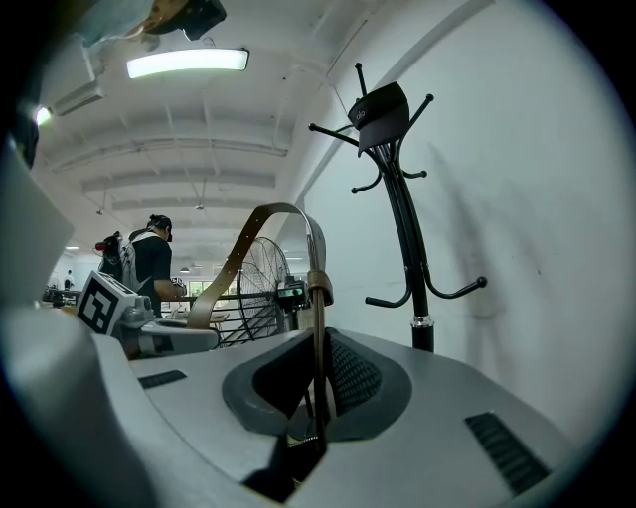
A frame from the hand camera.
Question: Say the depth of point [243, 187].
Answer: About 317 centimeters.

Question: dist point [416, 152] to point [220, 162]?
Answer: 340 centimeters

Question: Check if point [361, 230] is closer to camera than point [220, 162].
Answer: yes

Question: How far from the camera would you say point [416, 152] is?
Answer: It's about 52 centimeters away.

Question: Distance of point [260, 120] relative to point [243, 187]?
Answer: 169 centimeters or so.

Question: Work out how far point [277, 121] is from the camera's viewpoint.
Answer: Approximately 162 centimeters.

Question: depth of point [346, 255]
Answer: Roughly 102 centimeters from the viewpoint.

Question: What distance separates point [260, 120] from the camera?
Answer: 183 centimeters, roughly.

